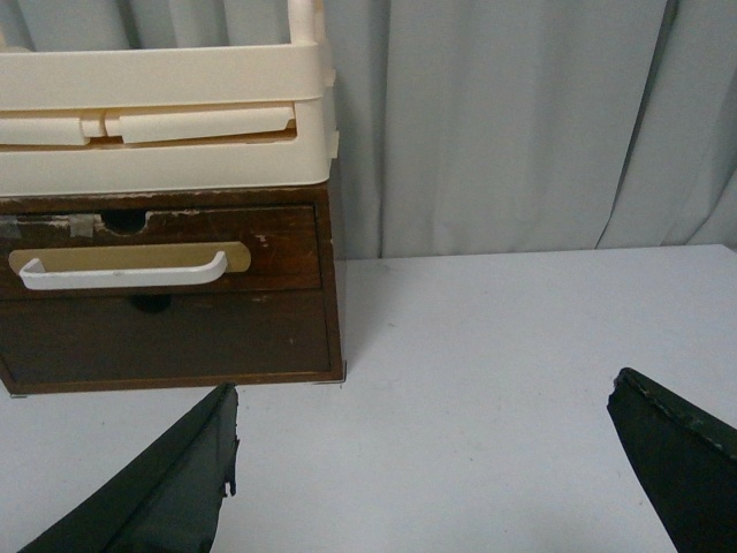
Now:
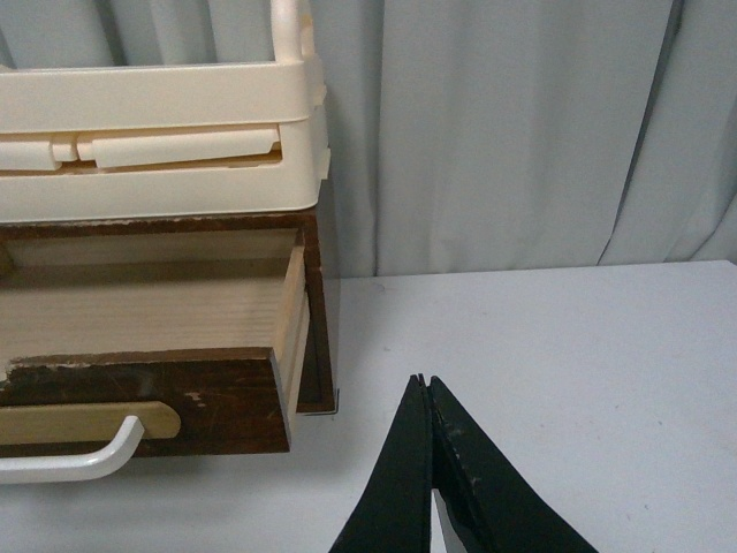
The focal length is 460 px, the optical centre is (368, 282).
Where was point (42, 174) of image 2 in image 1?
[72, 149]
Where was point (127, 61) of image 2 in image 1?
[143, 48]
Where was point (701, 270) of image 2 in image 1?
[696, 254]
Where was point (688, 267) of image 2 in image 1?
[683, 251]
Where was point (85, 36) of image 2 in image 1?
[105, 23]
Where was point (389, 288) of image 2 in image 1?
[394, 269]
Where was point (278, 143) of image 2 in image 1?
[293, 120]
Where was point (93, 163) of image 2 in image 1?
[120, 138]
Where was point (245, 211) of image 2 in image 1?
[261, 185]
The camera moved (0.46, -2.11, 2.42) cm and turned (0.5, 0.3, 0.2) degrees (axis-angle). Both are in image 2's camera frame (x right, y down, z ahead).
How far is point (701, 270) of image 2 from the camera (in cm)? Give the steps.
In image 1: (696, 254)
Lens distortion: small
With the camera's turn undone = (696, 254) rotated by (-0.5, -0.3, -0.2) degrees = (692, 257)
Disparity in y = 257 − 270 = -13 px
Pixels from centre = 257 − 282 = -25 px
Depth = (focal length × move down − pixels from centre × move ahead) / disparity = (460 × (-2.11) − (-25) × 2.42) / (-13) = (-970.6 − (-60.5)) / (-13) = -910.1 / (-13) = 70.0 cm
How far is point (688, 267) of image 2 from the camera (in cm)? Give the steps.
In image 1: (683, 251)
Lens distortion: small
With the camera's turn undone = (683, 251) rotated by (-0.5, -0.3, -0.2) degrees = (679, 254)
Disparity in y = 254 − 267 = -13 px
Pixels from centre = 254 − 282 = -28 px
Depth = (focal length × move down − pixels from centre × move ahead) / disparity = (460 × (-2.11) − (-28) × 2.42) / (-13) = (-970.6 − (-67.76)) / (-13) = -902.84 / (-13) = 69.4 cm
